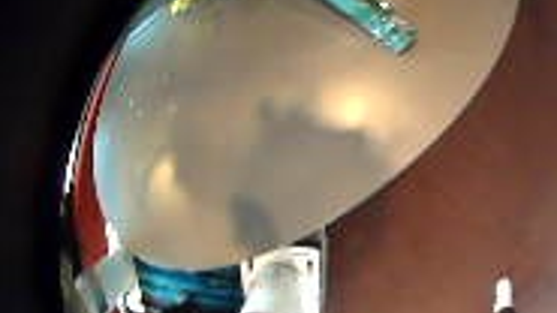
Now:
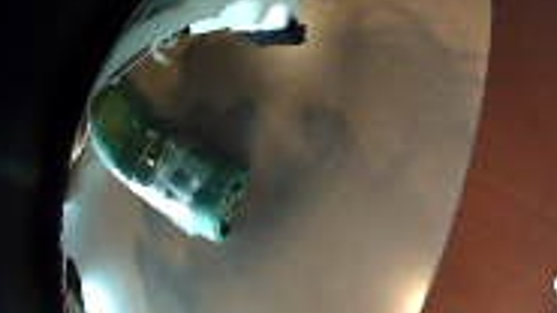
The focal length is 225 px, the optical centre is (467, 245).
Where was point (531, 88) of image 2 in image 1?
[535, 121]
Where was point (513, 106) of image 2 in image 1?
[514, 129]
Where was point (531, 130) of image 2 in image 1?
[521, 153]
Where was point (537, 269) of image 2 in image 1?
[485, 268]
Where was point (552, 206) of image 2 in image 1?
[516, 220]
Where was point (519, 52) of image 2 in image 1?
[538, 90]
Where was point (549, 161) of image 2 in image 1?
[527, 183]
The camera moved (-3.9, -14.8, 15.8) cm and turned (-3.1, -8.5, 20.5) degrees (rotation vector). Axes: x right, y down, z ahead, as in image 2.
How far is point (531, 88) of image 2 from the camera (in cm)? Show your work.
Match in image 1: (535, 121)
Lens distortion: too large to triangulate
Estimated depth ~ 93.9 cm
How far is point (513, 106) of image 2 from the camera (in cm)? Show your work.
Match in image 1: (514, 129)
Lens distortion: too large to triangulate
Estimated depth ~ 92.3 cm
